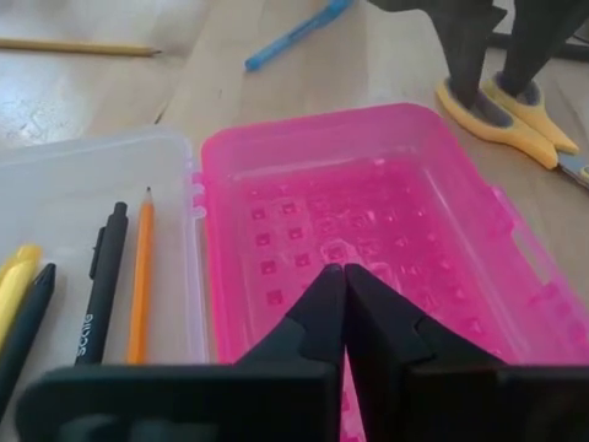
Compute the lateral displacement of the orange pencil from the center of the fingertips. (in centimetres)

left: 8.7 cm

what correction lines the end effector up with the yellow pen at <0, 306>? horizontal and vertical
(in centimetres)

left: 14.4 cm, down: 3.9 cm

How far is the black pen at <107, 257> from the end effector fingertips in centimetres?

around 13.6 cm

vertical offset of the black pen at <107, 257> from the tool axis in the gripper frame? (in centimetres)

down: 2.8 cm

